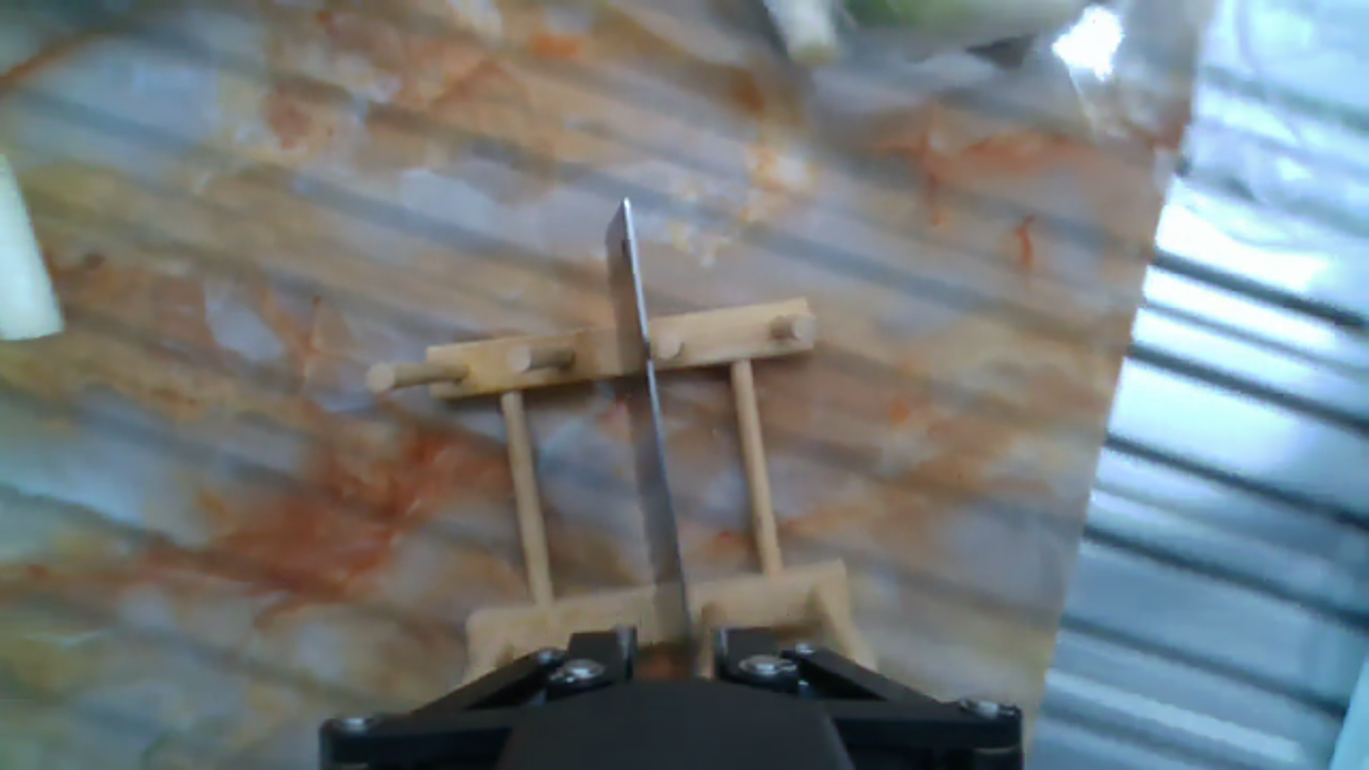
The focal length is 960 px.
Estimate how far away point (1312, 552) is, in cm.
39.7
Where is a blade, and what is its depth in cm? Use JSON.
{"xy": [625, 268], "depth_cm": 39.2}
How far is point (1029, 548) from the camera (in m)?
0.396
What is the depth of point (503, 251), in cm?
39.3
